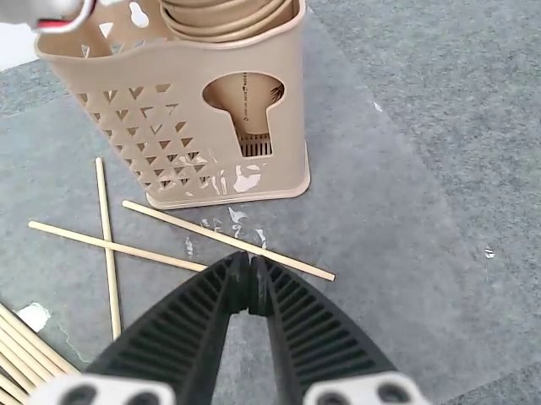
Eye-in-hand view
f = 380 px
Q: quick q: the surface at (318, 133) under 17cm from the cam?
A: no
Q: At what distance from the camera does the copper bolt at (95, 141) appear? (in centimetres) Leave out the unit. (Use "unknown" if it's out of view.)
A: unknown
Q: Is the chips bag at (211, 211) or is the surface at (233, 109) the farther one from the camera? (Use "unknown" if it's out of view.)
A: unknown
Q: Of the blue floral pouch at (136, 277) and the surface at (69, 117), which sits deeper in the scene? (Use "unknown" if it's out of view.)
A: unknown
